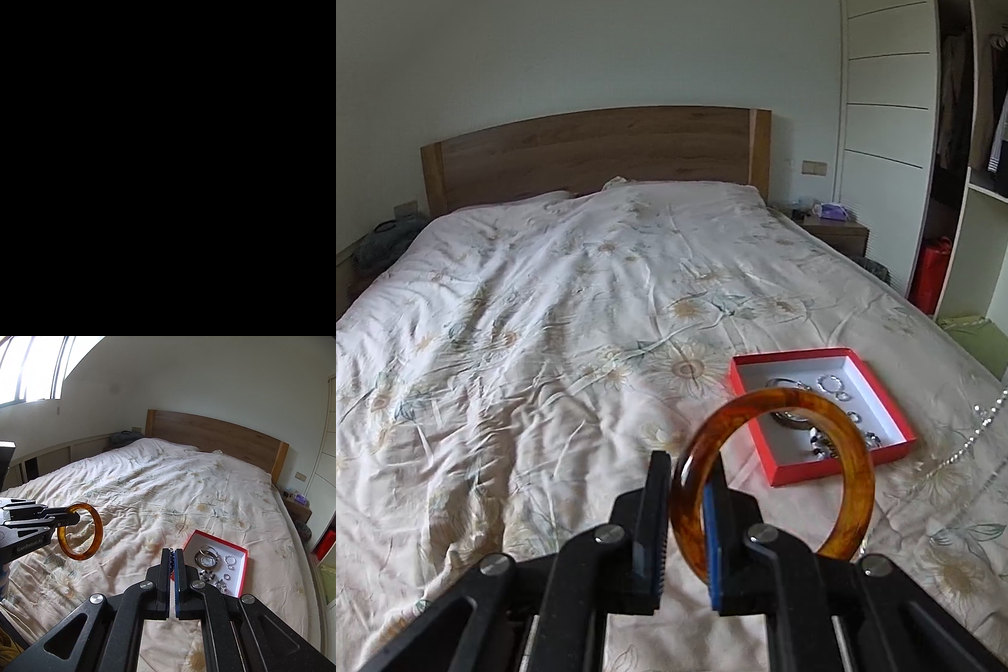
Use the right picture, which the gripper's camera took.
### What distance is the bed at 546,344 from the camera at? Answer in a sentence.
Looking through the camera, the bed at 546,344 is about 62.1 cm away.

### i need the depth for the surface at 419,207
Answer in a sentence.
The surface at 419,207 appears at a camera distance of 165.3 cm.

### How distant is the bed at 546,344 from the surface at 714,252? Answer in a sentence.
A straight line from the surface at 714,252 to the bed at 546,344 would be 61.2 cm long.

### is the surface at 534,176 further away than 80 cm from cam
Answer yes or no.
Yes.

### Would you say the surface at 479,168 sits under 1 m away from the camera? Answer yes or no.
No.

